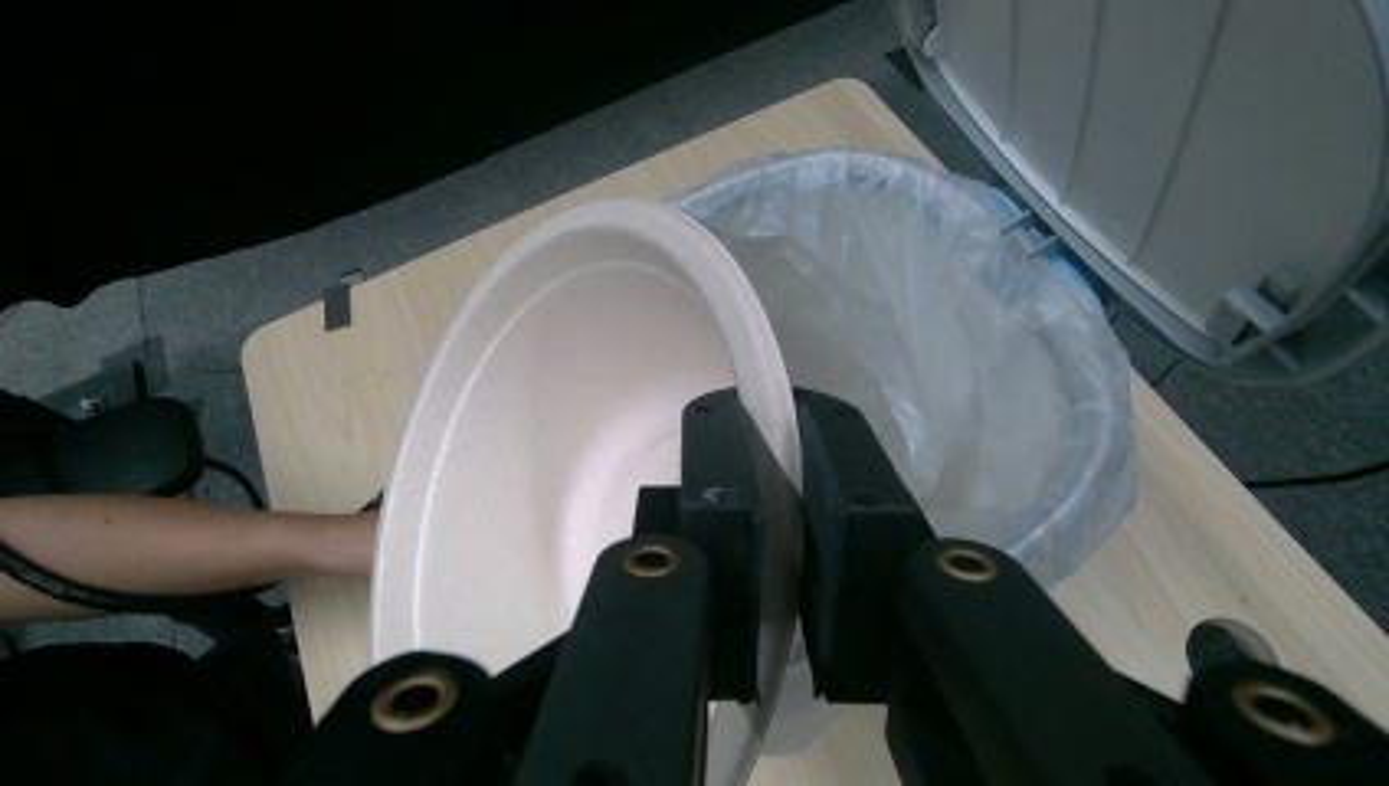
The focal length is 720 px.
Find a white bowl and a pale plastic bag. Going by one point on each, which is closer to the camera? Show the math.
White bowl: at (538, 496), depth: about 21.0 cm
Pale plastic bag: at (938, 329), depth: about 30.5 cm
Compare the depths: 21.0 < 30.5
Closer: white bowl
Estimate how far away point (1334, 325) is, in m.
0.152
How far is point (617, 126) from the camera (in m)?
1.472
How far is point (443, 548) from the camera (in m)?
0.207
